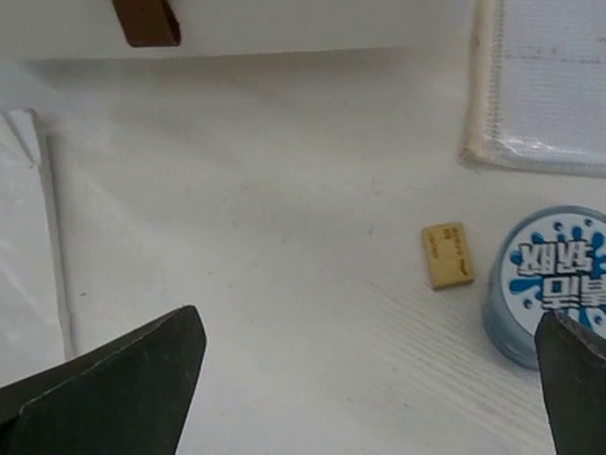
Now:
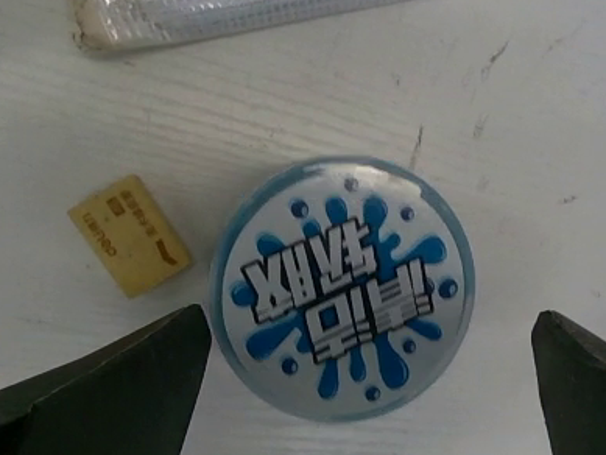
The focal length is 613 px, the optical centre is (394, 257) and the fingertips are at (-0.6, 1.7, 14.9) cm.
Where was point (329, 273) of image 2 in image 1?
[564, 263]
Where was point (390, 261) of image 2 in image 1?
[599, 268]
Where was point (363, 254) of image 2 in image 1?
[585, 260]
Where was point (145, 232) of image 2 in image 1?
[456, 252]
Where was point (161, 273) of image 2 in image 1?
[456, 277]
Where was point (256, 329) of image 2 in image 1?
[516, 277]
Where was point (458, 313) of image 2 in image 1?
out of view
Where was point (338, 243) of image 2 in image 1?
[573, 250]
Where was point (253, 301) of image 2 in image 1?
[519, 263]
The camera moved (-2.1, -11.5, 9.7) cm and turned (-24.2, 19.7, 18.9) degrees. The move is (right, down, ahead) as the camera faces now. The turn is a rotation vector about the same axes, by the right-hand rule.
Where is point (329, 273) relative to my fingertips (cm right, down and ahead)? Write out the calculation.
Same point in image 1: (564, 263)
Lens distortion: small
With the camera's turn undone = (564, 263) rotated by (24.2, -19.7, -18.9) degrees = (302, -30)
Shift in y = -30 - 273 = -303 px
Pixels from centre = -30 - 257 = -287 px
Depth = (focal length * move down - pixels from centre * move ahead) / shift = (613 * (-11.5) - (-287) * 9.7) / (-303) = (-7049.5 - (-2783.9)) / (-303) = -4265.6 / (-303) = 14.1 cm
Right of the camera = (x - centre x) * depth / focal length = (329 - 394) * 14.1 / 613 = -1.5 cm
Down from the camera = (y - centre y) * depth / focal length = (273 - 257) * 14.1 / 613 = 0.4 cm
Offset = (right, down, depth) - fingertips = (-1.5, 0.4, 14.1) - (-0.6, 1.7, 14.9) = (-0.9, -1.3, -0.8) cm
Would closing now pinch that exact spot? maybe
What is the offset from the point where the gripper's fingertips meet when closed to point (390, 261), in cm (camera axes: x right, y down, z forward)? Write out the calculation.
Same point in image 1: (599, 268)
Lens distortion: small
With the camera's turn undone = (599, 268) rotated by (24.2, -19.7, -18.9) degrees = (338, -34)
Shift in y = -34 - 261 = -295 px
Pixels from centre = -34 - 257 = -291 px
Depth = (focal length * move down - pixels from centre * move ahead) / shift = (613 * (-11.5) - (-291) * 9.7) / (-295) = (-7049.5 - (-2822.7)) / (-295) = -4226.8 / (-295) = 14.3 cm
Right of the camera = (x - centre x) * depth / focal length = (390 - 394) * 14.3 / 613 = -0.1 cm
Down from the camera = (y - centre y) * depth / focal length = (261 - 257) * 14.3 / 613 = 0.1 cm
Offset = (right, down, depth) - fingertips = (-0.1, 0.1, 14.3) - (-0.6, 1.7, 14.9) = (0.5, -1.6, -0.6) cm
Would closing now pinch that exact spot? maybe
